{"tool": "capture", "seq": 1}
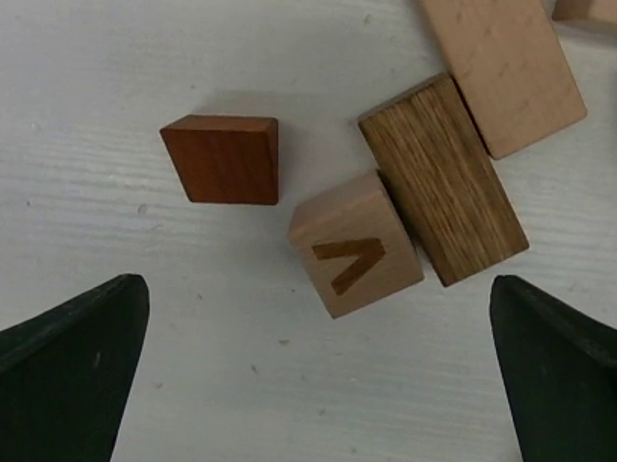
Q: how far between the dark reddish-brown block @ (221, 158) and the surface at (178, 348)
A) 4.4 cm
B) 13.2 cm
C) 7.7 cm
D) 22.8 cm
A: C
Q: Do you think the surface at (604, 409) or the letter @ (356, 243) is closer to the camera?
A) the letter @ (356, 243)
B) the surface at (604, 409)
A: B
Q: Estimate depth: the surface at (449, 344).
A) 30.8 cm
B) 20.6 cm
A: B
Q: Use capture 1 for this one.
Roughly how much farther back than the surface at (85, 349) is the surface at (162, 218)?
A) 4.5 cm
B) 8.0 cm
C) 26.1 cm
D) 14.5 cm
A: B
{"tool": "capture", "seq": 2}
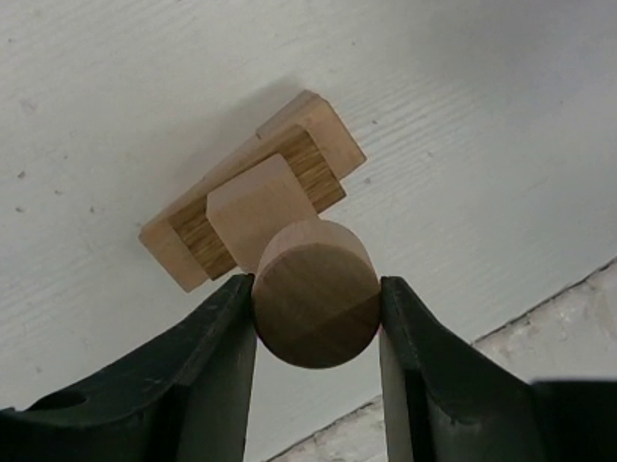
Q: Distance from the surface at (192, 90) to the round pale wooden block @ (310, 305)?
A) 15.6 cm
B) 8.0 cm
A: A
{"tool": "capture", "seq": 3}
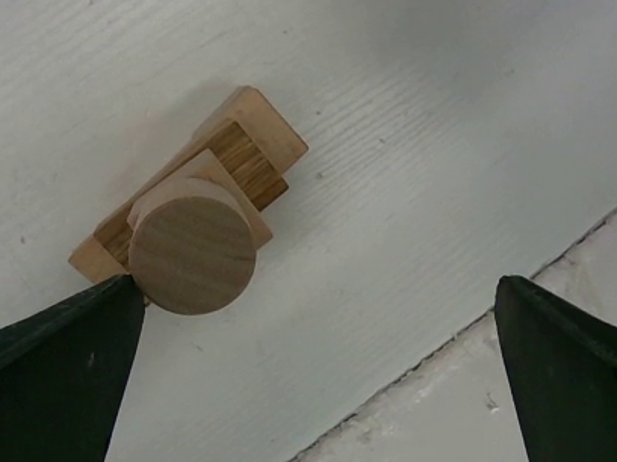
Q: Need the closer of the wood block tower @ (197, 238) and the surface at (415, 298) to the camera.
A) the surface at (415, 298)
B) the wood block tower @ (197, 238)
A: B
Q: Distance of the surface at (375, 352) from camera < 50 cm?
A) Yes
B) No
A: A
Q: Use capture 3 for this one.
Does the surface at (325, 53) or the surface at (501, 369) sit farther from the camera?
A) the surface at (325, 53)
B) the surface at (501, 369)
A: B
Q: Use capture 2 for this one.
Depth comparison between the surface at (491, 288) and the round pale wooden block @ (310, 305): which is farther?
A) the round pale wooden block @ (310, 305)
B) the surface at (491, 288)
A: B
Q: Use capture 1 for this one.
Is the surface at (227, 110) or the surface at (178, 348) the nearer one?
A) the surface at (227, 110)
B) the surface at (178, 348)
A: A
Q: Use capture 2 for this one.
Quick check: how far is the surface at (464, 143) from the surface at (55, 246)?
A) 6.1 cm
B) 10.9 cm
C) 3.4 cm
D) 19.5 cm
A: D
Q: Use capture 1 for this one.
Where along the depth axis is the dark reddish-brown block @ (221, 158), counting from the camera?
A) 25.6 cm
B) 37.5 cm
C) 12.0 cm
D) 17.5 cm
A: D
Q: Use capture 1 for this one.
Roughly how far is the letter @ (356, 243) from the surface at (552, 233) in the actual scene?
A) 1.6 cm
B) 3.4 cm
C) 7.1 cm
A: C
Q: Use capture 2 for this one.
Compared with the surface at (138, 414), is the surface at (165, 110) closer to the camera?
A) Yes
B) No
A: B
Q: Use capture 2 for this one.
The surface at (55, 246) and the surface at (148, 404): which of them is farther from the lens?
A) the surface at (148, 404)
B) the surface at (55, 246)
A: B
